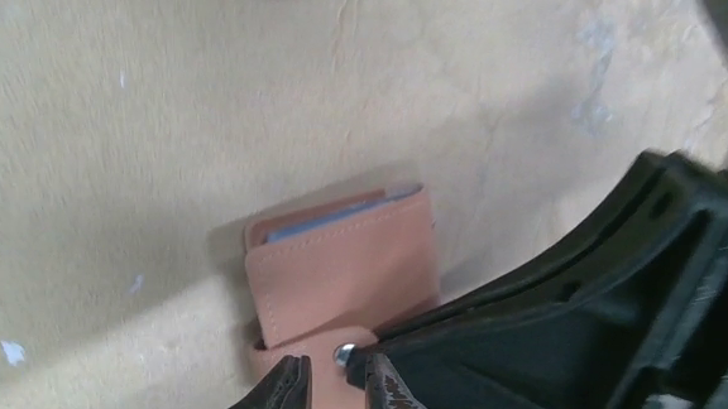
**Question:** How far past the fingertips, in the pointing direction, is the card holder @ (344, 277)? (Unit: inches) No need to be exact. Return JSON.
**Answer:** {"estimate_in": 2}

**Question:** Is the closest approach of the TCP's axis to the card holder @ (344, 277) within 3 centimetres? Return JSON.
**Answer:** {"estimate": true}

